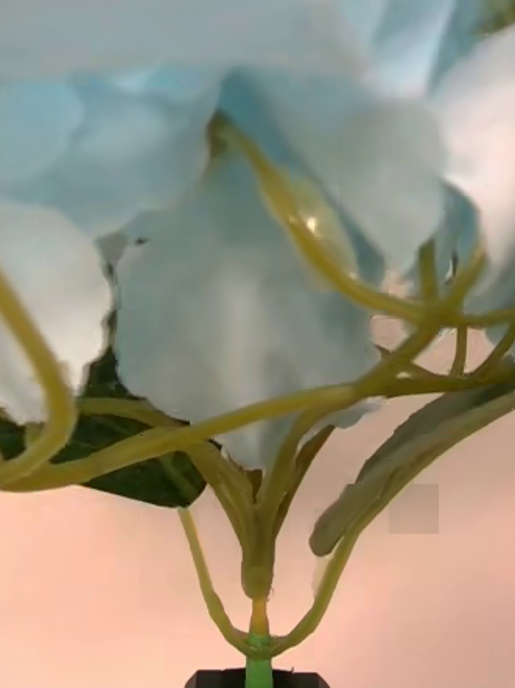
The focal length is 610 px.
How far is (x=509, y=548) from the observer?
0.634 ft

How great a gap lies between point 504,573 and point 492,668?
34 mm

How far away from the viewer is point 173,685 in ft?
0.65

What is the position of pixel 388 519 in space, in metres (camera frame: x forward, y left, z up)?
(0.194, -0.042, -0.057)

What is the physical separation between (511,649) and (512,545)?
0.04m

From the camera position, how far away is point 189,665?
198mm

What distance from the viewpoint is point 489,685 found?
0.20m

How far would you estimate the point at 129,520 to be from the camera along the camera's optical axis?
0.20m

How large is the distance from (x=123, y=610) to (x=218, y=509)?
48mm

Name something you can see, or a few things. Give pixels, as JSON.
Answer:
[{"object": "blue flower", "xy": [266, 168]}]

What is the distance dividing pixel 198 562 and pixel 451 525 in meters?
0.08

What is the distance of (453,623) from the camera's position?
0.20m

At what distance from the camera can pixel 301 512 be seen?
19.4 cm

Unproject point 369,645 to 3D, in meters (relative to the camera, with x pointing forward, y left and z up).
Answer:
(0.196, -0.037, -0.101)

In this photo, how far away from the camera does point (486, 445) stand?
192 mm
